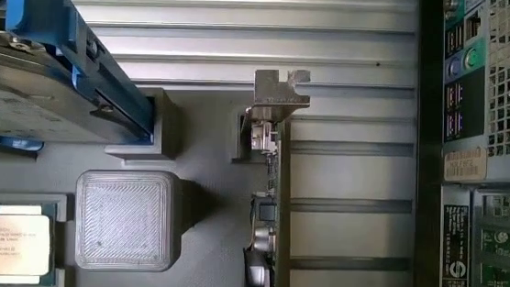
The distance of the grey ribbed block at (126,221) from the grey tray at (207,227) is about 14.2 centimeters.
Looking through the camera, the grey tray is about 23.8 centimeters away.
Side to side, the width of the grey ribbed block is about 2.9 centimeters.
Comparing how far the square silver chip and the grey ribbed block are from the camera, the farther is the square silver chip.
